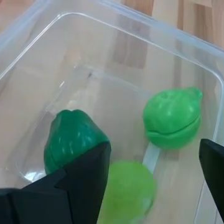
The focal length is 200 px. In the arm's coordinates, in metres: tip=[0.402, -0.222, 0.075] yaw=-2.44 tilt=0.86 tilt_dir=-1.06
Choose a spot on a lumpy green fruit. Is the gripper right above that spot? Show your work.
Lumpy green fruit: pixel (173, 118)
Where the gripper would land: (137, 167)
Error right in the image ≈ 0.025 m
Error up in the image ≈ 0.035 m
Image right, in the arm's axes = (cos(yaw), sin(yaw)) = (cos(-2.44), sin(-2.44)) = (-0.764, -0.645)
Image up, in the arm's axes = (-sin(yaw), cos(yaw)) = (0.645, -0.764)
Move = error right × image right + error up × image up = 0.025 × (-0.764, -0.645) + 0.035 × (0.645, -0.764) = (0.003, -0.043) m
Target = tip + move = (0.402, -0.222) + (0.003, -0.043) = (0.405, -0.265) m
Distance to move = √(0.003² + (-0.043)²) = 0.043 m
Lined up (within 0.02 m)? 0.043 ≥ 0.02, so no
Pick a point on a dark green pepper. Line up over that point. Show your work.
Dark green pepper: pixel (74, 142)
Where the gripper would land: (137, 167)
Error right in the image ≈ -0.045 m
Error up in the image ≈ 0.009 m
Image right, in the arm's axes = (cos(yaw), sin(yaw)) = (cos(-2.44), sin(-2.44)) = (-0.764, -0.645)
Image up, in the arm's axes = (-sin(yaw), cos(yaw)) = (0.645, -0.764)
Move = error right × image right + error up × image up = -0.045 × (-0.764, -0.645) + 0.009 × (0.645, -0.764) = (0.040, 0.022) m
Target = tip + move = (0.402, -0.222) + (0.040, 0.022) = (0.442, -0.200) m
Distance to move = √(0.040² + 0.022²) = 0.046 m
Lined up before moving (within 0.02 m)? 0.046 ≥ 0.02, so no
